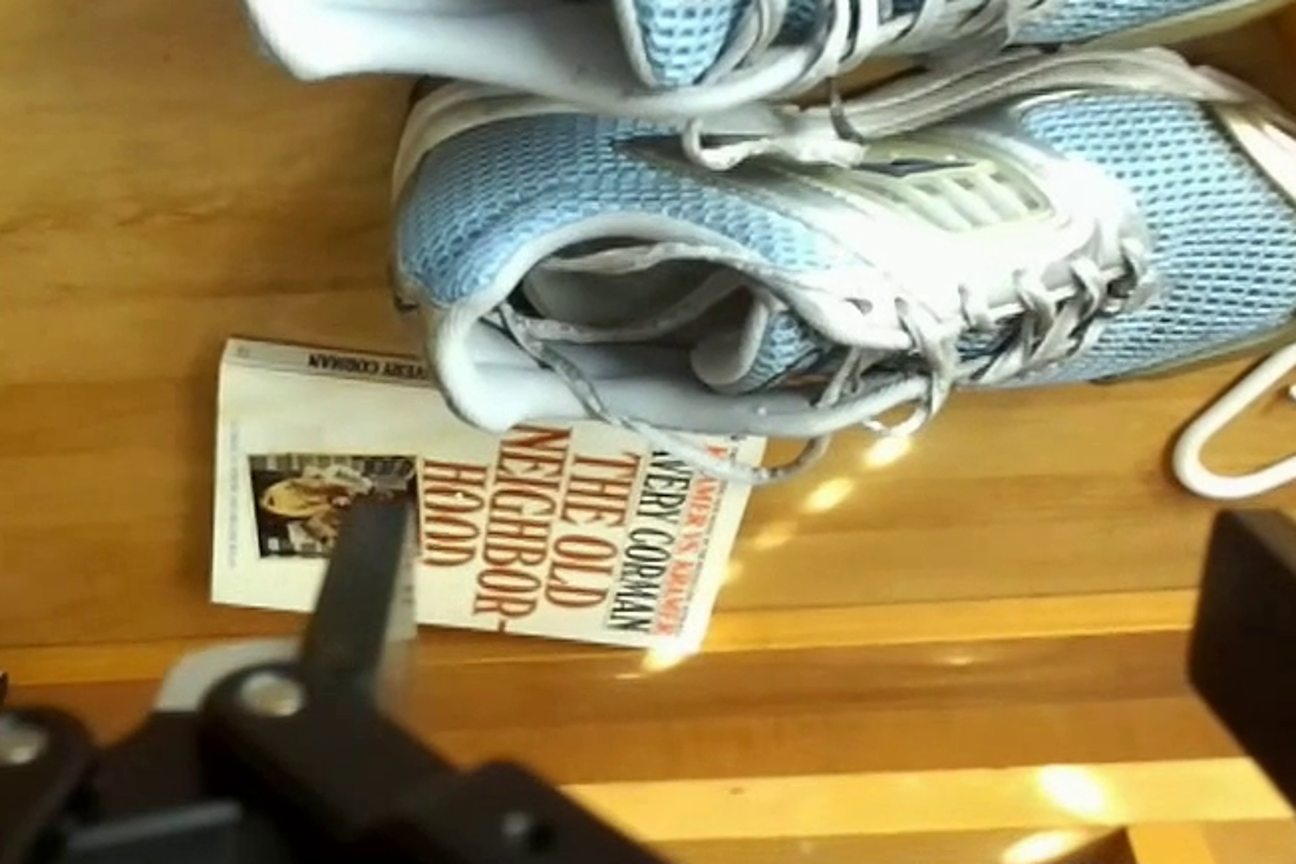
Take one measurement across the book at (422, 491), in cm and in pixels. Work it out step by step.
True size ≈ 17.7 cm
Endpoints: (217, 470), (739, 524)
Size in the image = √((739 − 217)² + (524 − 470)²) = 525 px
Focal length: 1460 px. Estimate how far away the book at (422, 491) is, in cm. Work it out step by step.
Distance = focal length × true size ÷ size in the image = 1460 × 17.7 ÷ 525 = 49.2 cm
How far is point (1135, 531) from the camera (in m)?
0.523
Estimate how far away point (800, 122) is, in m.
0.363
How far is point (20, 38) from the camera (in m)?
0.402
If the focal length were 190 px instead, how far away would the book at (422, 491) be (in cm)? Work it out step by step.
Distance = focal length × true size ÷ size in the image = 190 × 17.7 ÷ 525 = 6.4 cm
